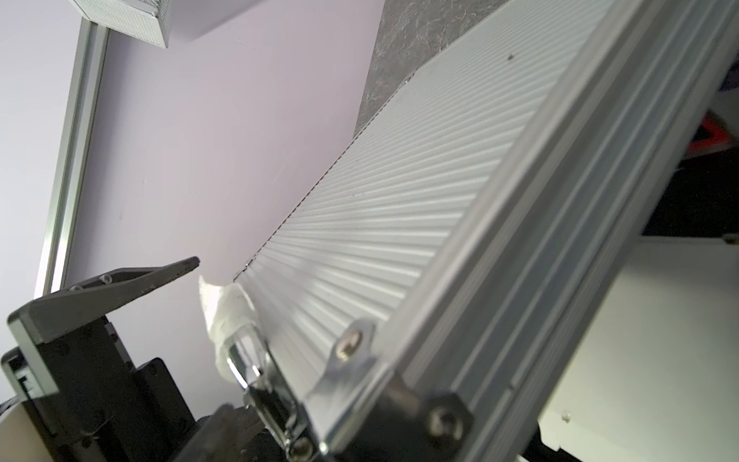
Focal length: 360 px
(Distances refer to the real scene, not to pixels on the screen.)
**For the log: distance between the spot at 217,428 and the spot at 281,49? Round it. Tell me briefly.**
About 57 centimeters, straight-line.

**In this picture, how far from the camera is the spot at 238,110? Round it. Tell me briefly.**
Close to 55 centimeters.

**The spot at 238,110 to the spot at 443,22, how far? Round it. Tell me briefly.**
Roughly 33 centimeters.

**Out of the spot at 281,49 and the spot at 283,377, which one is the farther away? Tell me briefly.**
I think the spot at 281,49.

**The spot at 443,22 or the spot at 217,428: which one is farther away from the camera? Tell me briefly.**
The spot at 443,22 is the farther one.

